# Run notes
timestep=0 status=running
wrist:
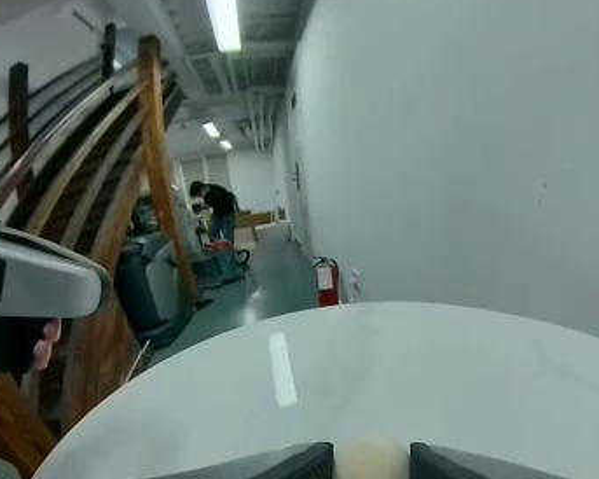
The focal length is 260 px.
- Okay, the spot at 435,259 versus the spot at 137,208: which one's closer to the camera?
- the spot at 435,259
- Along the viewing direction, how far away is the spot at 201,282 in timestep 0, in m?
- 2.80 m
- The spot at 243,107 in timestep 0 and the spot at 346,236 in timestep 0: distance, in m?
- 3.80 m
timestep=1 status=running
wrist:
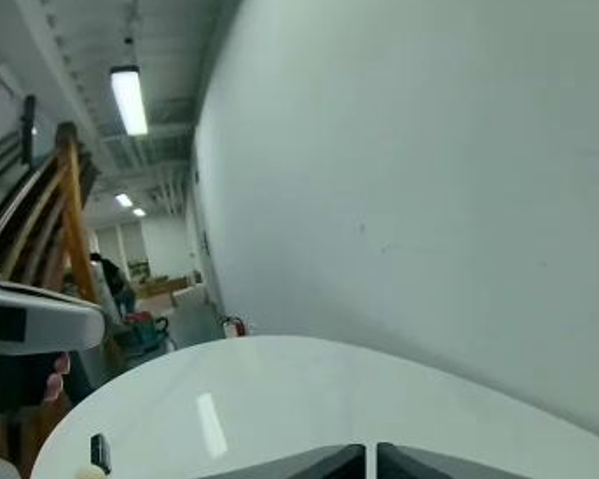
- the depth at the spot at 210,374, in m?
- 0.46 m
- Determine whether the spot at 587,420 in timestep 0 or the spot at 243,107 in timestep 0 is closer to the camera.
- the spot at 587,420 in timestep 0
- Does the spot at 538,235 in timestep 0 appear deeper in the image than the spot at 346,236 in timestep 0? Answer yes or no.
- no
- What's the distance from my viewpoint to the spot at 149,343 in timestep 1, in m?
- 2.78 m
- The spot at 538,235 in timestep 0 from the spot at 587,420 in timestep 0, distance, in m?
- 0.33 m
